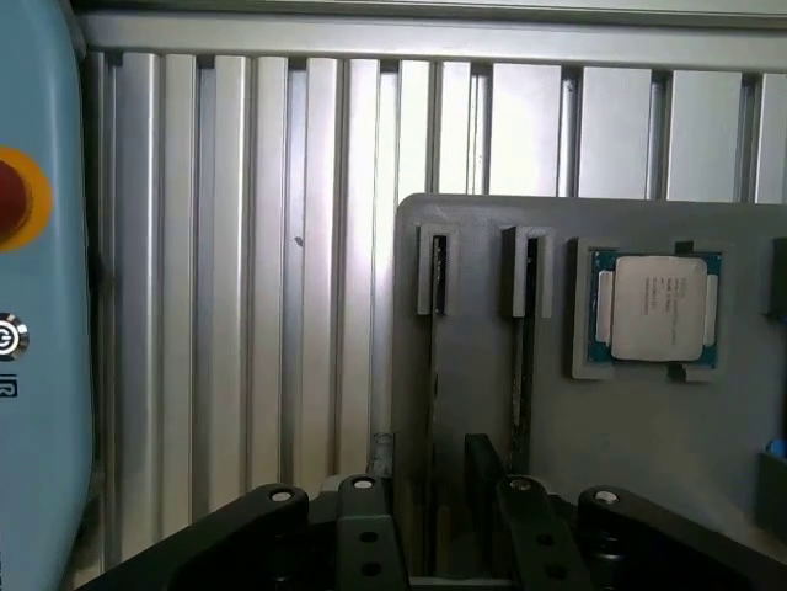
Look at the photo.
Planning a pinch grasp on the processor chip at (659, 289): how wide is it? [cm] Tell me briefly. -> Approximately 3.8 cm.
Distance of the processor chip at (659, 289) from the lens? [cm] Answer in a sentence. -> The depth is 19.2 cm.
